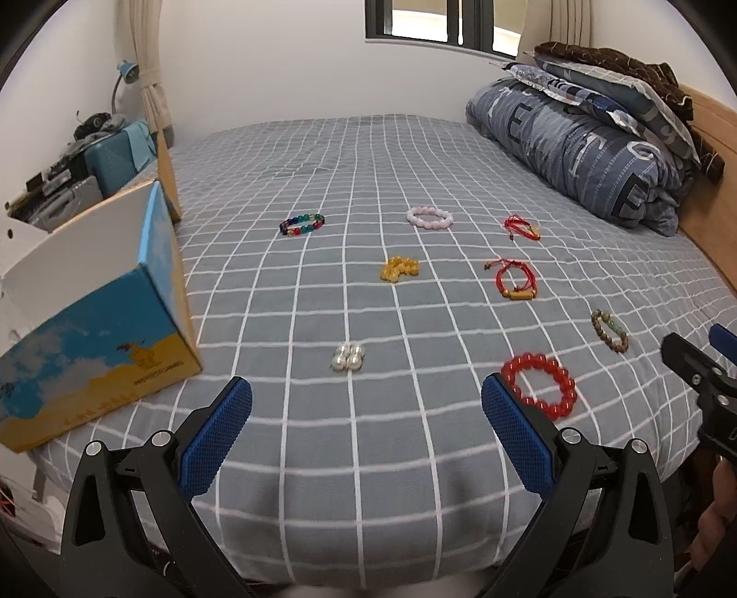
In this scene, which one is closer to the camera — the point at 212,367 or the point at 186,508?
the point at 186,508

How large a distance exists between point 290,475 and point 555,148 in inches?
34.69

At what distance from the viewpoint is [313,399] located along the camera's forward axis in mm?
199

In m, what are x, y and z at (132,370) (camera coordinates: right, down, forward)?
(-0.188, 0.055, 0.165)

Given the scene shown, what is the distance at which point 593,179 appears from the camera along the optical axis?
1.541 feet

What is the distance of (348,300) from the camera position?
27.7cm

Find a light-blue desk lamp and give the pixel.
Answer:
(124, 74)

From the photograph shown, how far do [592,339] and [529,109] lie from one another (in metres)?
0.821

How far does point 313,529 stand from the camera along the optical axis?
0.426ft

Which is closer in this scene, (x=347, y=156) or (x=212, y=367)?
(x=212, y=367)

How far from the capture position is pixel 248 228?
402 mm

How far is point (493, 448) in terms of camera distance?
0.161 metres

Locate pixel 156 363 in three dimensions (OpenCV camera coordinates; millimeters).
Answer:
(-169, 50, 178)

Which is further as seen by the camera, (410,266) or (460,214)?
(460,214)

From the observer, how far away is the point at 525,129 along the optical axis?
0.666 metres

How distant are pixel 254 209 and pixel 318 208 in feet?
0.384

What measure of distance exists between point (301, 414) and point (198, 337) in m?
0.137

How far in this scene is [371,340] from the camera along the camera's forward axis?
0.241m
